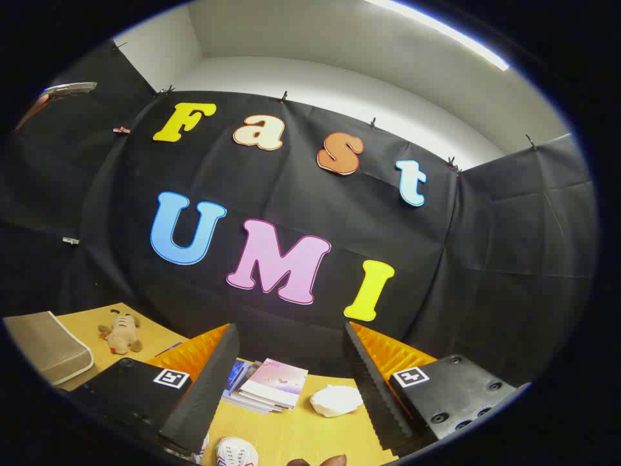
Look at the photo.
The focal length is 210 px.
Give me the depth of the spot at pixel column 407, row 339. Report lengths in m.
0.831 metres.
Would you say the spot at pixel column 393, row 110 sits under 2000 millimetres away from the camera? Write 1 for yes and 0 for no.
1
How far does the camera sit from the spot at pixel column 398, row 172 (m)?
0.937 metres.
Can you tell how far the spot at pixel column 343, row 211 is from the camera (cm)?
86.7 centimetres.
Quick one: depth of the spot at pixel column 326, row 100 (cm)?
102.7 centimetres.
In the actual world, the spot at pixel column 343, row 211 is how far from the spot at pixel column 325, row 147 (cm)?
35.1 centimetres.
